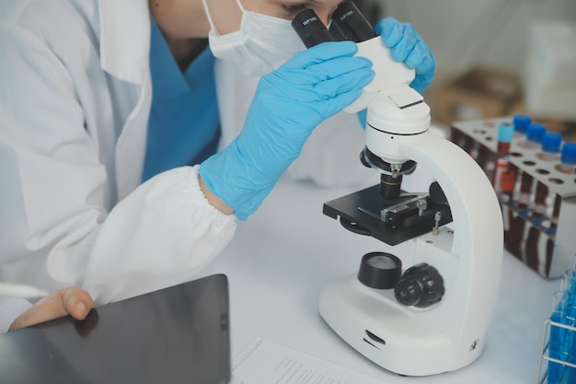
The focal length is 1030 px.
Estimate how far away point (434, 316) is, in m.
0.986
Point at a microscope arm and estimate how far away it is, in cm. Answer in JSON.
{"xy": [466, 226], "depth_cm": 94.4}
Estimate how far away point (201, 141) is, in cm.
140.5
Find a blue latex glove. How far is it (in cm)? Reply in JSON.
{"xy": [284, 121], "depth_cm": 102.4}
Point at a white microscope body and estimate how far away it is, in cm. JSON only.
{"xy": [438, 247], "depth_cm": 98.1}
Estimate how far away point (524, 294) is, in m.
1.105
